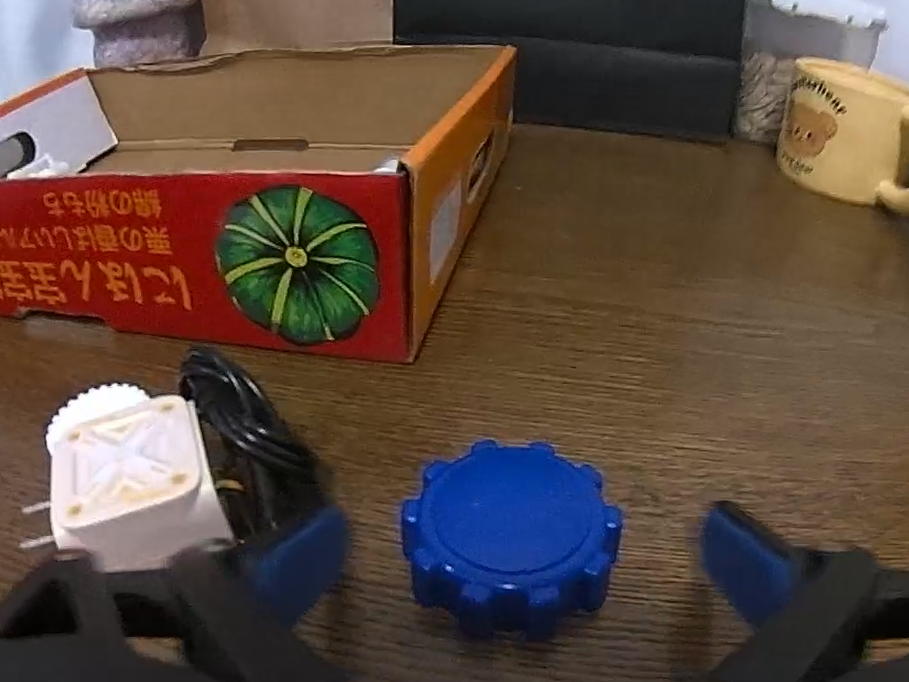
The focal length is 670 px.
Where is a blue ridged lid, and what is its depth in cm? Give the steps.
Position in the image: (513, 535)
Edges: (401, 535), (620, 543)
Size in pixels = √((620 − 401)² + (543 − 535)²) = 219 px
True size ≈ 5.2 cm
Distance = focal length × true size ÷ size in pixels = 670 × 5.2 ÷ 219 = 15.9 cm
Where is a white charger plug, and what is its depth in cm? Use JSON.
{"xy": [125, 481], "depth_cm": 13.3}
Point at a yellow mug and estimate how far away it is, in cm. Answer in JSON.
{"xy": [856, 138], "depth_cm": 36.7}
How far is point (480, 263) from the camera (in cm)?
29.1
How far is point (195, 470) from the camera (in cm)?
13.8
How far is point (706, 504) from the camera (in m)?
0.182
